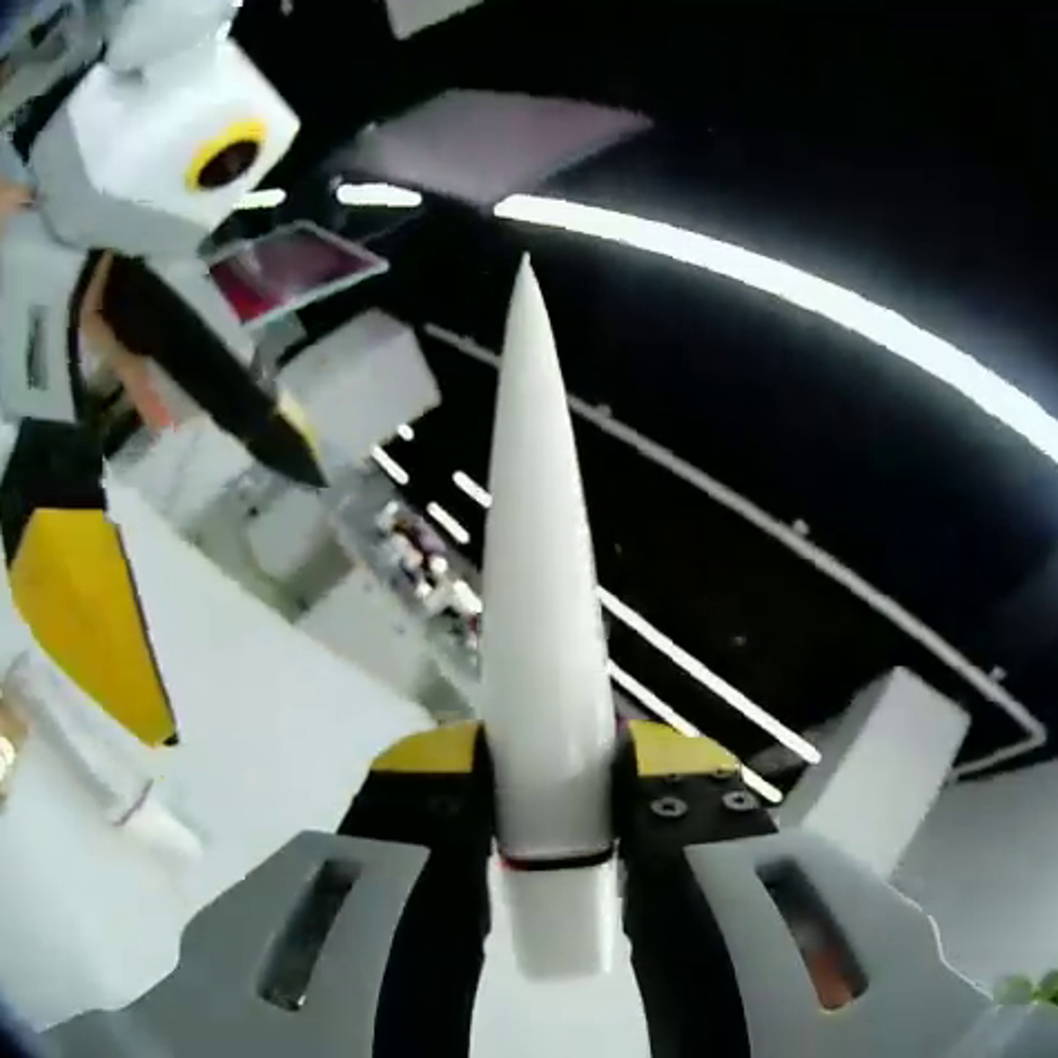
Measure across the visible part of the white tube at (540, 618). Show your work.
Real size ≈ 2.6 cm
Endpoints: (483, 625), (598, 613)
Apparent size = sqrt((598 - 483)^2 + (625 - 613)^2) = 116 px
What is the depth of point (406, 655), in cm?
252.4
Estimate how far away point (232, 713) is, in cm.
28.9
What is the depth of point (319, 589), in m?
3.355
